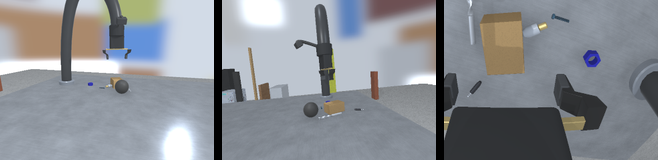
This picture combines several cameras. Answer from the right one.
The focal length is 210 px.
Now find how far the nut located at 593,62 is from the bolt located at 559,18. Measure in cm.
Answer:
10.2
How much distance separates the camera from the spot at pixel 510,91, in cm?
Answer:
38.0
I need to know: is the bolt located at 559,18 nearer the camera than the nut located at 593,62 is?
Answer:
yes
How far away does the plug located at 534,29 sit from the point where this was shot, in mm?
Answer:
302
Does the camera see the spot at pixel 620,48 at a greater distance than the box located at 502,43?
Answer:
yes
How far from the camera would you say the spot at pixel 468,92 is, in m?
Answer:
0.370
